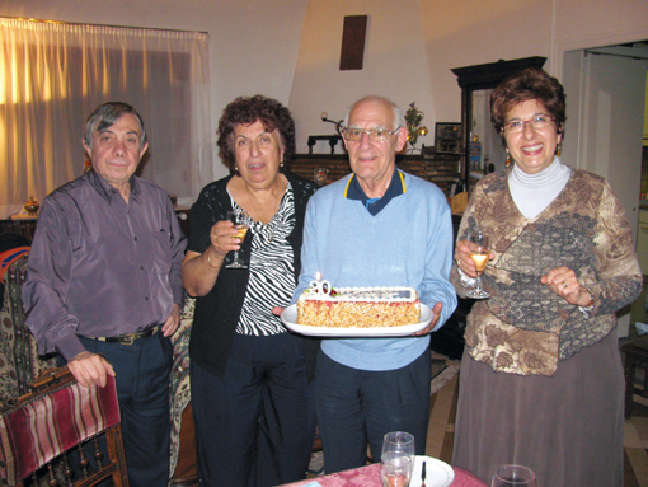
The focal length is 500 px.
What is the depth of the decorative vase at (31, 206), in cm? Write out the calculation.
Edges: (26, 201), (37, 213)
Real size ≈ 22.3 cm
Size in pixels = sqrt((37 - 26)^2 + (213 - 201)^2) = 16 px
Distance = focal length * real size / size in pixels = 500 * 22.3 / 16 = 696.9 cm
